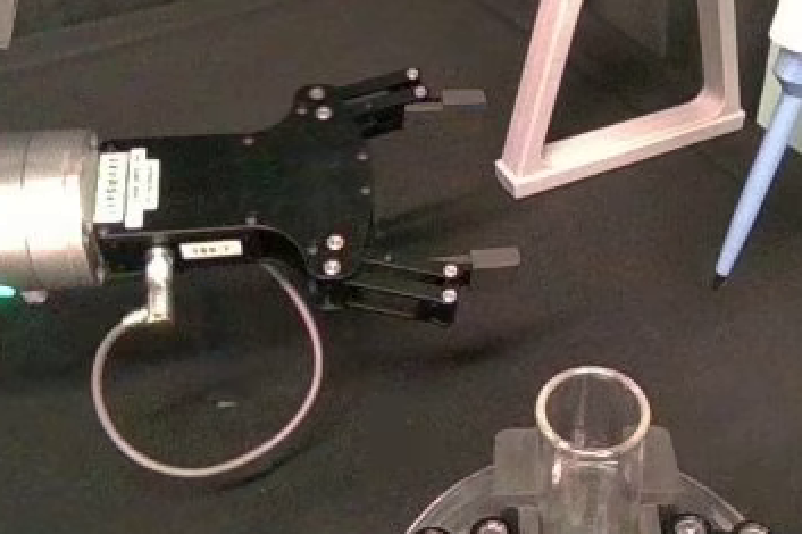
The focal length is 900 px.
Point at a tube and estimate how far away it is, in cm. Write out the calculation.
Pixel: (589, 516)
Edges: (539, 502), (639, 502)
Apparent size = 639 - 539 = 100 px
Actual size ≈ 1.7 cm
Distance = focal length · actual size / apparent size = 900 · 1.7 / 100 = 15.3 cm
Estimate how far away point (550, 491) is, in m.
0.152
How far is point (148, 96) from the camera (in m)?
0.602
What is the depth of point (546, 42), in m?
0.468
